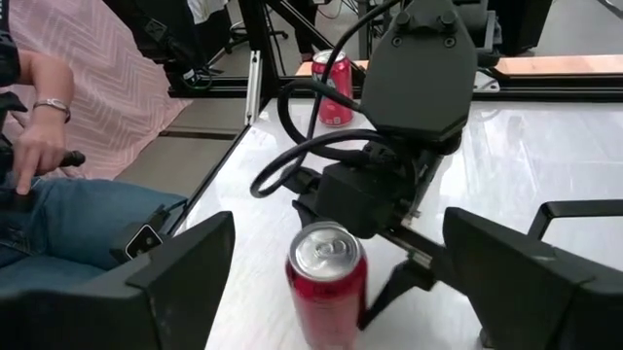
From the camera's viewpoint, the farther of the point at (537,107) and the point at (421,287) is the point at (537,107).
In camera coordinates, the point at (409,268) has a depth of 0.24 metres.
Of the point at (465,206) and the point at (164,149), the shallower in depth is the point at (465,206).
